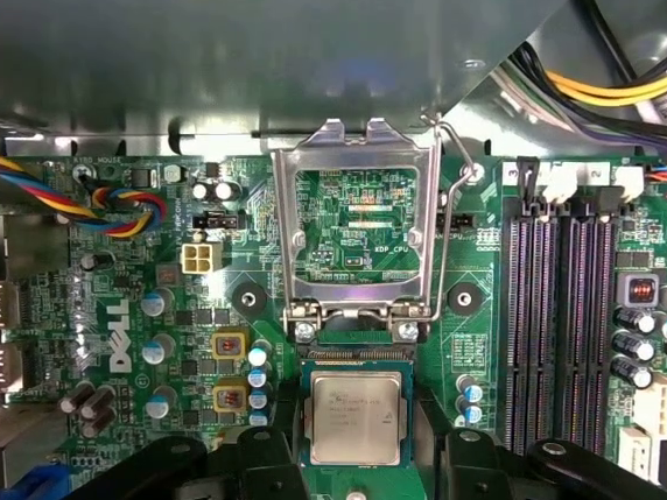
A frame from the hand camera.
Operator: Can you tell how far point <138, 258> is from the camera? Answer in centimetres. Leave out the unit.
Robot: 16.0
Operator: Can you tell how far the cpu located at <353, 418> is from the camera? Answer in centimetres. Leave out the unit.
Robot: 15.4
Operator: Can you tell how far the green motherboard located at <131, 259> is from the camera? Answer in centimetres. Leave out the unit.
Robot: 16.0
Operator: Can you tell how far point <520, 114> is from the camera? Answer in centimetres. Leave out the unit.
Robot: 16.4
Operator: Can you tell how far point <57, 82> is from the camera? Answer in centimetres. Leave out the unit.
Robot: 10.2
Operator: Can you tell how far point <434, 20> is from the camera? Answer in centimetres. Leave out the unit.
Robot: 6.9
